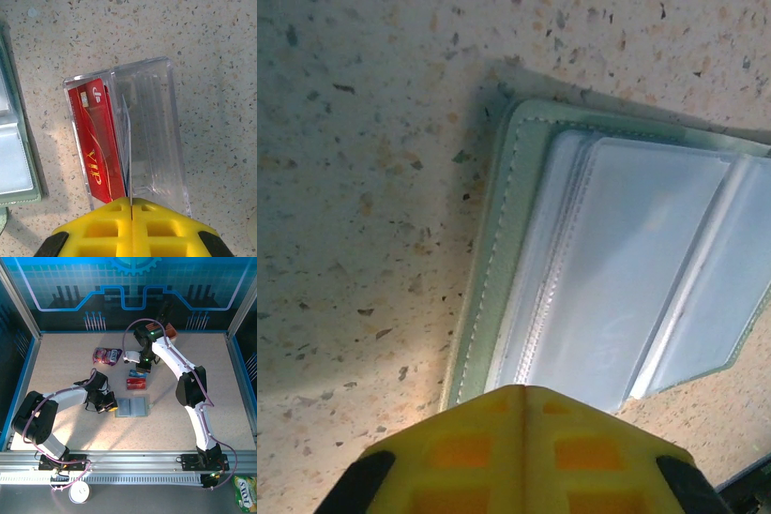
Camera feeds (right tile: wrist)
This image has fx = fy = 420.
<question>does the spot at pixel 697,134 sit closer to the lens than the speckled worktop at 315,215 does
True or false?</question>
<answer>false</answer>
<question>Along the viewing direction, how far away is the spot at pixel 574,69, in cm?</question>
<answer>approx. 8.6 centimeters</answer>
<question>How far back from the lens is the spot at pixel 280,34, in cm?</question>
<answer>approx. 5.9 centimeters</answer>
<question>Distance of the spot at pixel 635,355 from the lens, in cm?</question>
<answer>approx. 13.7 centimeters</answer>
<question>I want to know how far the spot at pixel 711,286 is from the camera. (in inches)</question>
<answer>approx. 5.8 inches</answer>
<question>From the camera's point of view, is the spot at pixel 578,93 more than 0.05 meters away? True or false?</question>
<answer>true</answer>
